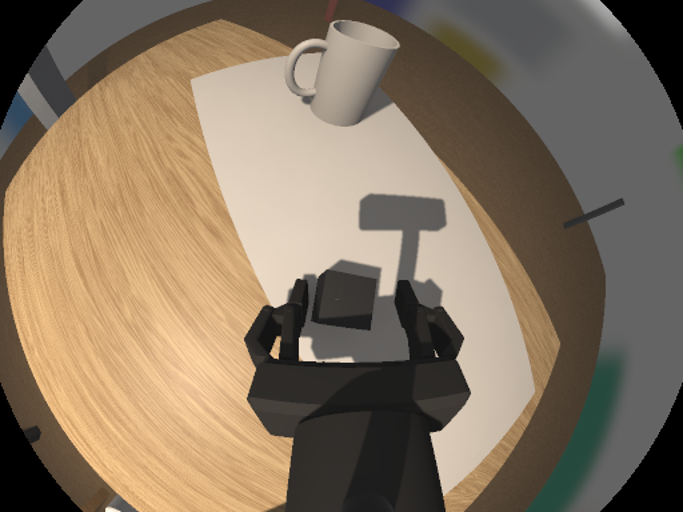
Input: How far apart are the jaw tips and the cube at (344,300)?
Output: 2.3 cm
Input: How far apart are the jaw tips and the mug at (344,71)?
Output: 20.2 cm
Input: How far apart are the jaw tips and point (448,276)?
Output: 11.9 cm
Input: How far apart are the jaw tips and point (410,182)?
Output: 14.9 cm
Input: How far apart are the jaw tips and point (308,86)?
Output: 27.3 cm
